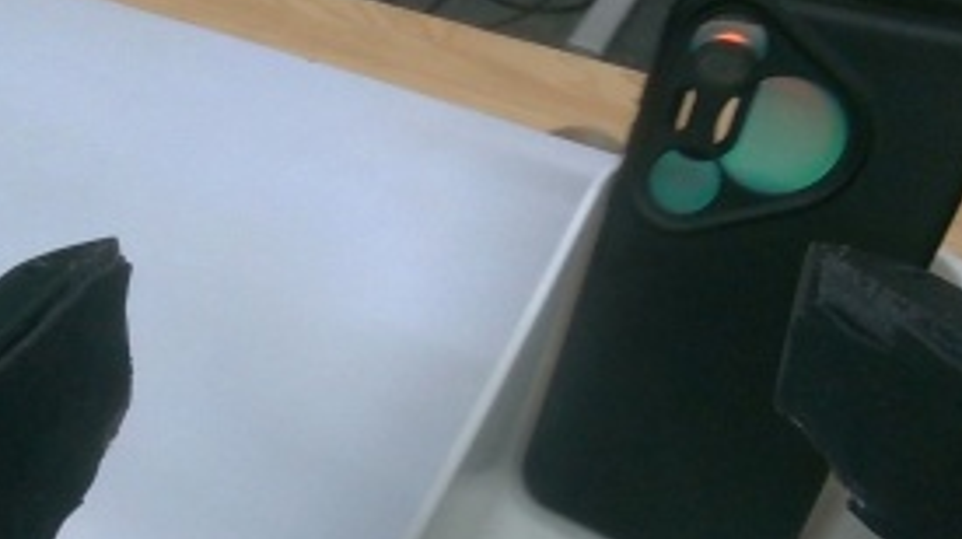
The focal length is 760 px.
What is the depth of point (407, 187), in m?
0.35
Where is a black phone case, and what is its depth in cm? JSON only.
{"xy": [669, 460], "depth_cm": 22.1}
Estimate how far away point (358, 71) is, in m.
0.44
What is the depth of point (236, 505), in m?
0.25
